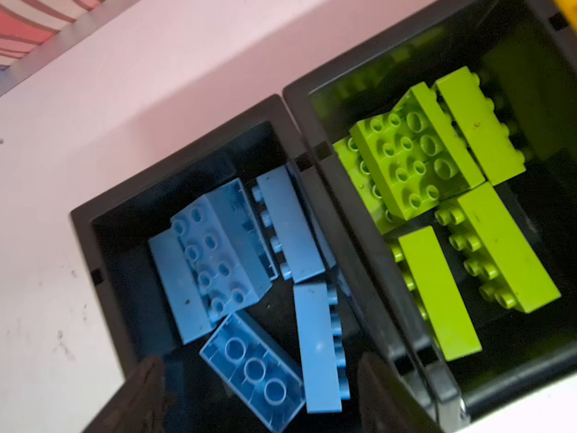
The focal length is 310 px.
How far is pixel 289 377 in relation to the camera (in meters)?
0.197

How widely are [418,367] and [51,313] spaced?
25.3 cm

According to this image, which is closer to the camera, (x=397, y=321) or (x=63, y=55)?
(x=397, y=321)

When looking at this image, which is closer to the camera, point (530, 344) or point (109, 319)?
point (109, 319)

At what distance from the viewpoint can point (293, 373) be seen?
191mm

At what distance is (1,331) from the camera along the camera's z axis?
22.9cm

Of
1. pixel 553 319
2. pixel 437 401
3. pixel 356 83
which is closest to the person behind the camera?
pixel 437 401

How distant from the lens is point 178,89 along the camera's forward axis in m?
0.234

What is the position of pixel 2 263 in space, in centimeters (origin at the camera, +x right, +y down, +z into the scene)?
(-23.2, 3.6, 23.3)

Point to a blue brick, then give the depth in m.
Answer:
(254, 371), 0.196 m

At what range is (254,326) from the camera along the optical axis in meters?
0.199

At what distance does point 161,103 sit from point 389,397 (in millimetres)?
235

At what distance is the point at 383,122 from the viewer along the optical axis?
196mm

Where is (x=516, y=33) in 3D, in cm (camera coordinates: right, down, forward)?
(10.6, -8.1, 15.1)

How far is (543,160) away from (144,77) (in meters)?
0.269

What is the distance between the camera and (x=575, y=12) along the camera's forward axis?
138 mm

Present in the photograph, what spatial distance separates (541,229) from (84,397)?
0.323 meters

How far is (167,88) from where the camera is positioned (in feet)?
0.770
